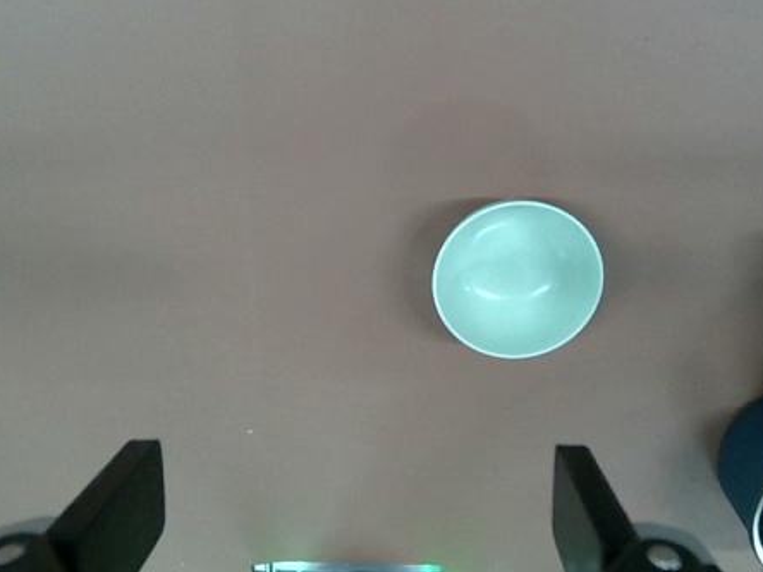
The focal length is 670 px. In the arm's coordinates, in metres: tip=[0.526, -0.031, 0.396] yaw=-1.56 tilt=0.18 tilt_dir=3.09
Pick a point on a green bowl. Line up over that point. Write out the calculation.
Green bowl: pixel (519, 279)
Spot straight below the gripper: (394, 149)
Error right in the image ≈ 0.106 m
Error up in the image ≈ -0.111 m
Image right, in the arm's axes = (cos(yaw), sin(yaw)) = (cos(-1.56), sin(-1.56)) = (0.011, -1.000)
Image up, in the arm's axes = (-sin(yaw), cos(yaw)) = (1.000, 0.011)
Move = error right × image right + error up × image up = 0.106 × (0.011, -1.000) + (-0.111) × (1.000, 0.011) = (-0.110, -0.107) m
Goal = tip + move = (0.526, -0.031) + (-0.110, -0.107) = (0.416, -0.138) m
Distance to move = √((-0.110)² + (-0.107)²) = 0.153 m
Lined up already (within 0.02 m)? 0.153 ≥ 0.02, so no
